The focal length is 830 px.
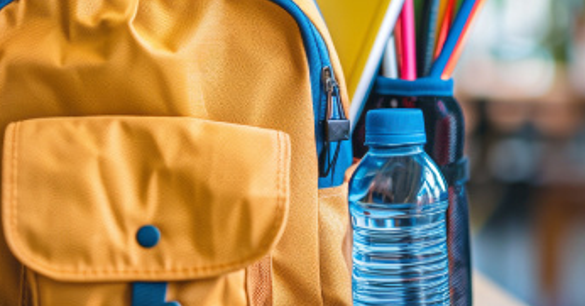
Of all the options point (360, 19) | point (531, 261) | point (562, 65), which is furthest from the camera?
point (562, 65)

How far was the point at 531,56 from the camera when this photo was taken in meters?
5.83

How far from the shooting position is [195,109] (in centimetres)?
57

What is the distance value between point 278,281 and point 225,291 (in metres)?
0.05

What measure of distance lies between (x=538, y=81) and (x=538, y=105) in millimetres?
2136

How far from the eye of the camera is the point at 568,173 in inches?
118

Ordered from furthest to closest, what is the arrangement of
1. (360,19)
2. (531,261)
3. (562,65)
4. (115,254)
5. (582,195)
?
(562,65)
(531,261)
(582,195)
(360,19)
(115,254)

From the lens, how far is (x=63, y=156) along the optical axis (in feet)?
1.80

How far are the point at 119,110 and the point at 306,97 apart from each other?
0.42ft

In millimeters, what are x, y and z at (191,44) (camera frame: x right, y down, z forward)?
(-69, -74, 569)

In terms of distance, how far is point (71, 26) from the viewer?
0.58 m

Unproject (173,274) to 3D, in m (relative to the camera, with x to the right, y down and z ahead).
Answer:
(-0.08, 0.08, 0.54)

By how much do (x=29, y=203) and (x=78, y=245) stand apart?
1.7 inches

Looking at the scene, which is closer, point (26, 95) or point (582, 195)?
point (26, 95)

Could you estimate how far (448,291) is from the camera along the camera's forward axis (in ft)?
2.07

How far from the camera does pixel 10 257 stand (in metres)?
0.57

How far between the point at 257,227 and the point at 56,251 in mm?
128

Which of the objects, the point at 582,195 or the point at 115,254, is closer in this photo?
the point at 115,254

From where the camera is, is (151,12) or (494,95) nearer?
(151,12)

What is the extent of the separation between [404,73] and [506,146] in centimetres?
449

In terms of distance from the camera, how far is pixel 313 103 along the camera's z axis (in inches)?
23.0

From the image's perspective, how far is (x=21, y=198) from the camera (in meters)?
0.55

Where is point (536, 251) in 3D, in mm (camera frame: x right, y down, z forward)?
(1244, 500, 4147)
